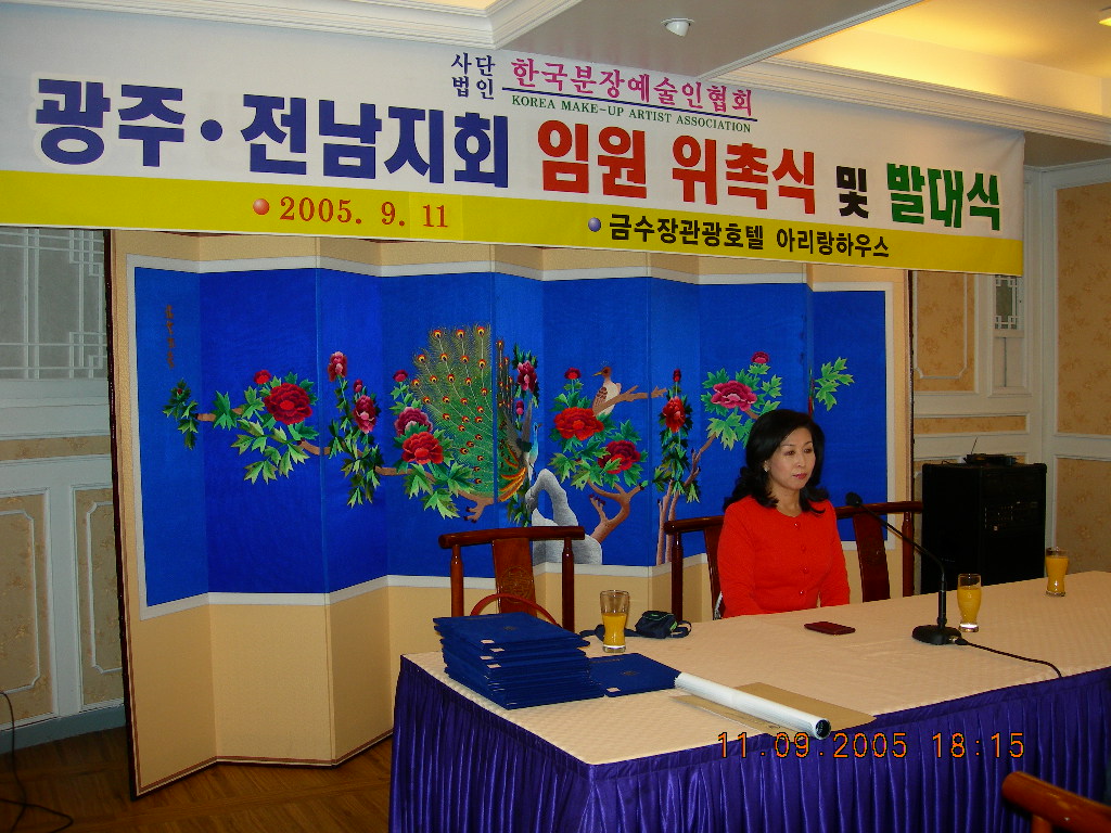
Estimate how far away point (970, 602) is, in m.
3.142
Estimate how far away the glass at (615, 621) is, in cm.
298.8
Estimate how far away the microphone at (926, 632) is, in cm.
318.6
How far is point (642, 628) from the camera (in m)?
3.121
